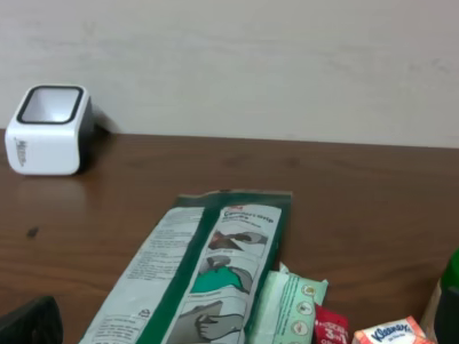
Left or right: which way must the jaws travel to line up with the red sachet?
A: right
B: left

A

Please report the distance between the lens and the red sachet.
A: 48.9 centimeters
B: 15.7 centimeters
C: 27.7 centimeters

C

